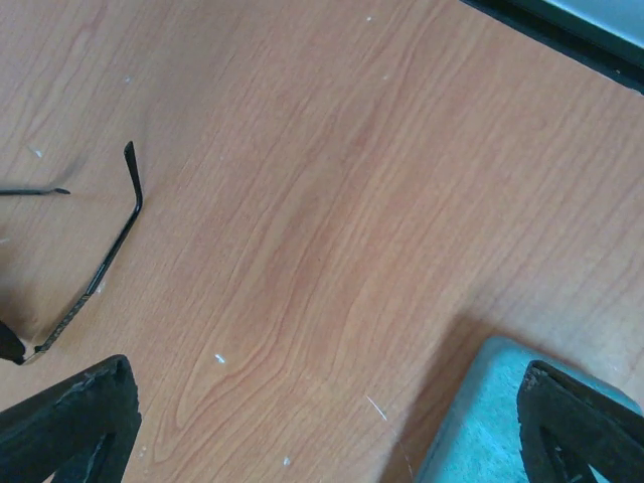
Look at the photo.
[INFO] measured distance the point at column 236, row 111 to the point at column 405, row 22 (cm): 10.6
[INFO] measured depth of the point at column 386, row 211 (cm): 21.4
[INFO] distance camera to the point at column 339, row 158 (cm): 21.9
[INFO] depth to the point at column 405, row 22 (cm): 21.5
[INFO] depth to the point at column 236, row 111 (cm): 23.0
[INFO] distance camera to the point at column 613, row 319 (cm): 19.4
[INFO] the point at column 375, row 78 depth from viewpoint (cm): 21.7
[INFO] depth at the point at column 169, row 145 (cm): 23.7
